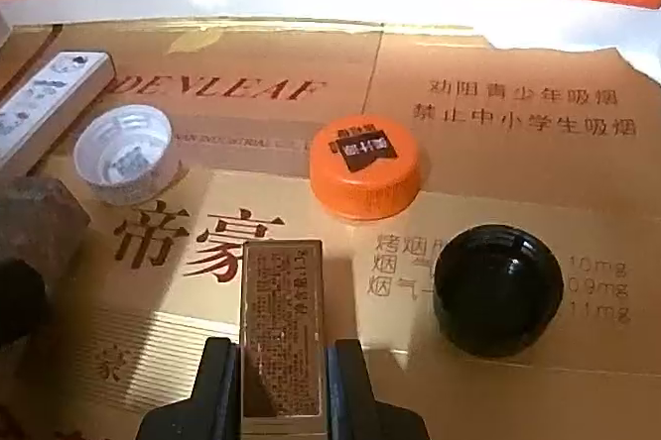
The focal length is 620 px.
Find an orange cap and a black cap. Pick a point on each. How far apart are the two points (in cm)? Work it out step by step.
Orange cap: at (361, 157), depth: about 15.6 cm
Black cap: at (494, 281), depth: about 13.1 cm
Difference across the image: about 4.0 cm
Depth difference = 15.6 - 13.1 = 2.5 cm
Distance = sqrt(difference across the image^2 + depth difference^2) = sqrt(4.0^2 + 2.5^2) = 4.7 cm
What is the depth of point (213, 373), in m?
0.105
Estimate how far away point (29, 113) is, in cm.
19.1
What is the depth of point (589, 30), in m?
0.196
